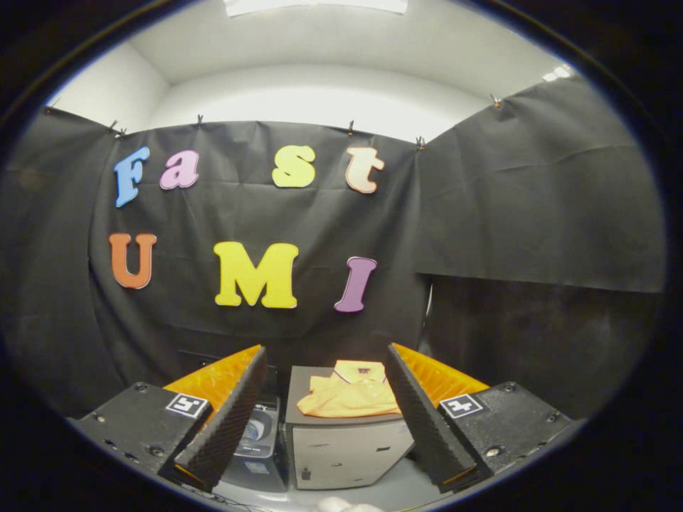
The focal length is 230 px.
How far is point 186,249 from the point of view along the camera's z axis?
0.844 metres

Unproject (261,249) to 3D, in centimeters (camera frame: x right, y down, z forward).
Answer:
(-33.2, -2.9, 91.3)

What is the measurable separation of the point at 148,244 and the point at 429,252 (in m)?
1.328

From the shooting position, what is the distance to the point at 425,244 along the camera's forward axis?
103.0cm

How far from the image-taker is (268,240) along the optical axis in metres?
0.920

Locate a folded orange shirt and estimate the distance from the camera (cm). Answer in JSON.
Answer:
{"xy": [348, 395], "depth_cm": 49.1}

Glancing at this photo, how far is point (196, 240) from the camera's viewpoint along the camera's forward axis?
2.784 ft

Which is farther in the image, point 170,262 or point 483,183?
point 170,262

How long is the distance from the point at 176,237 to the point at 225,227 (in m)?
0.258

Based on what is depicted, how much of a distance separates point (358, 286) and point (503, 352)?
2.298ft

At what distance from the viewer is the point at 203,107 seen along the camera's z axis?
83.5 cm

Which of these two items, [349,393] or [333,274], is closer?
[349,393]

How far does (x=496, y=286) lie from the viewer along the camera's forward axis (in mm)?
681

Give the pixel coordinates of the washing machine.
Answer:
(256,434)

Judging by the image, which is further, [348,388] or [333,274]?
[333,274]

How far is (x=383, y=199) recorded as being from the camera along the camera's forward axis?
105.7cm

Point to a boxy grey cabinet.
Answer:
(346, 449)

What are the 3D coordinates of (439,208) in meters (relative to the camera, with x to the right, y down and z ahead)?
(0.443, -0.248, 0.948)

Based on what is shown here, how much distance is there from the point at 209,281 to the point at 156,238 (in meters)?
0.375

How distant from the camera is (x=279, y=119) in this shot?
943 millimetres
